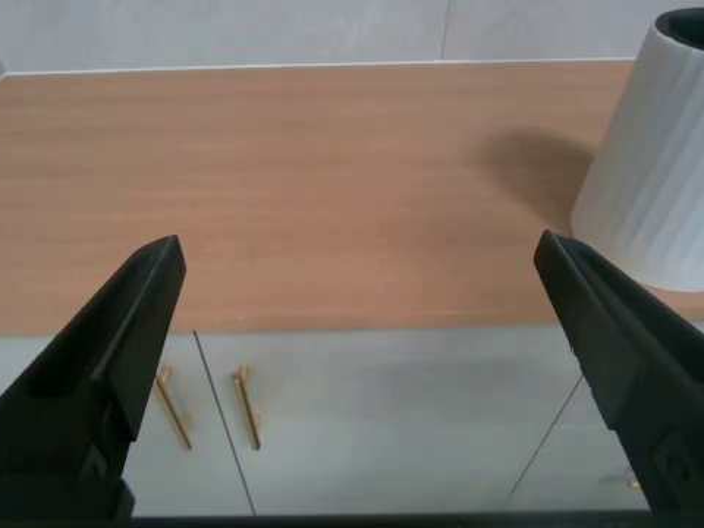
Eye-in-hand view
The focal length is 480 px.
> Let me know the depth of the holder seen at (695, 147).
35.6 centimeters.
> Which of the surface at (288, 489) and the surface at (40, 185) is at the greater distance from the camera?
The surface at (288, 489).
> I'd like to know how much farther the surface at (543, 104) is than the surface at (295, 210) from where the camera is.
19.0 centimeters.
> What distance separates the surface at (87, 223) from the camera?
51.2 centimeters.
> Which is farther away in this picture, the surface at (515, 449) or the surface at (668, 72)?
The surface at (515, 449).
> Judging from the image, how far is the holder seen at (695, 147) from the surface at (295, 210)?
35.6 centimeters.
